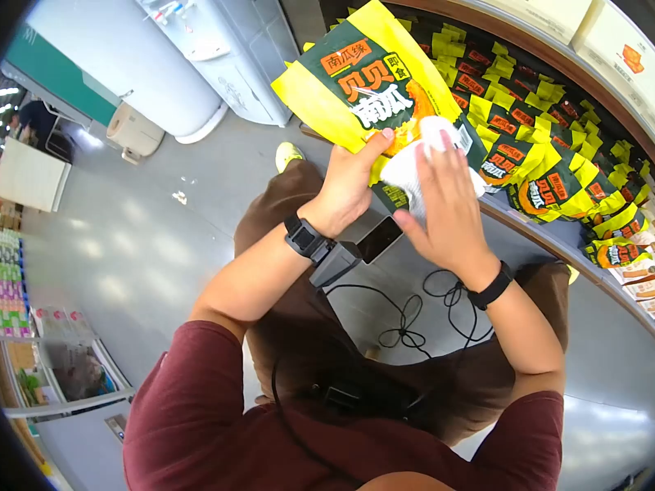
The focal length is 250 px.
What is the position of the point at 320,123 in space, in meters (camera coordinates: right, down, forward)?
(-0.010, -0.145, 0.276)

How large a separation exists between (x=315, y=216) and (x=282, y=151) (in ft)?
2.003

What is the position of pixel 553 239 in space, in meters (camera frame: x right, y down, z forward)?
(0.662, -0.009, 0.518)

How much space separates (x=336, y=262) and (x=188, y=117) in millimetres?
1150

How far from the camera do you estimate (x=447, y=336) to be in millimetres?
681

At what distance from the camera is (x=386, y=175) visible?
0.276 m

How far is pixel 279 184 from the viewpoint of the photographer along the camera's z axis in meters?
0.543

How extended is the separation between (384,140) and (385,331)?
608 millimetres

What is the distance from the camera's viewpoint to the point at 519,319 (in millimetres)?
238

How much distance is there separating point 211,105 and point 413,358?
1289 mm

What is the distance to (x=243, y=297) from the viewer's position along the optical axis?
29.9 cm

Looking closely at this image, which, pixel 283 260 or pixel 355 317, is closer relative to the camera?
pixel 283 260

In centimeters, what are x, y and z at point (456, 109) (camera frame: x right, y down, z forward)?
(16.5, -17.6, 25.9)

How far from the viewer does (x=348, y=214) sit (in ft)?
0.994

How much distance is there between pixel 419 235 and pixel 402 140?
0.114 m

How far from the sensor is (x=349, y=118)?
0.264 m

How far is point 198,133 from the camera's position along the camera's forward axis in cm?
96.1

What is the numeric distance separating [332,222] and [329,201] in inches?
1.08

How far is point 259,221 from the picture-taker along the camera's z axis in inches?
15.47
